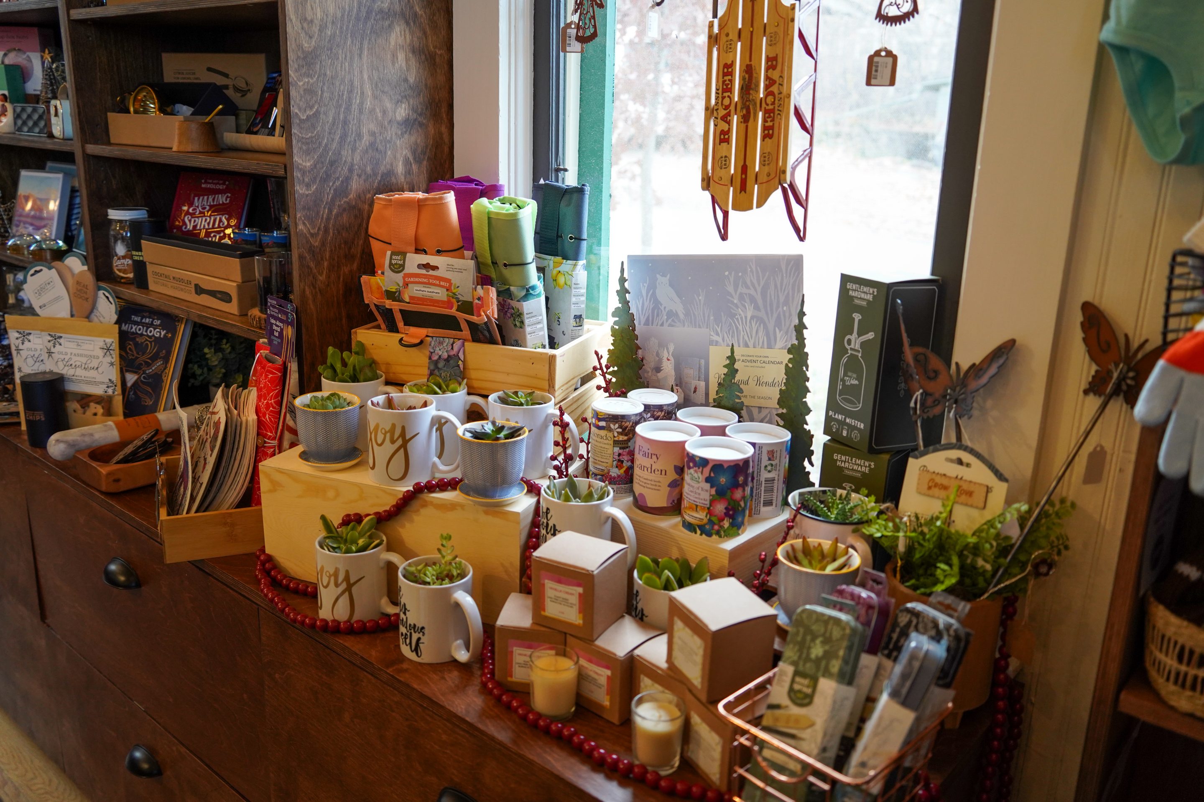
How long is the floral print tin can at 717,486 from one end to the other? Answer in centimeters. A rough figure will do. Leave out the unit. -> 10
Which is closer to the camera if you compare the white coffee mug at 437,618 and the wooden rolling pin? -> white coffee mug
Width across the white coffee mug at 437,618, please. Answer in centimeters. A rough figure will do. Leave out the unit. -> 8
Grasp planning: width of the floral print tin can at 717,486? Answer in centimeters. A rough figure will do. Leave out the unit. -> 6
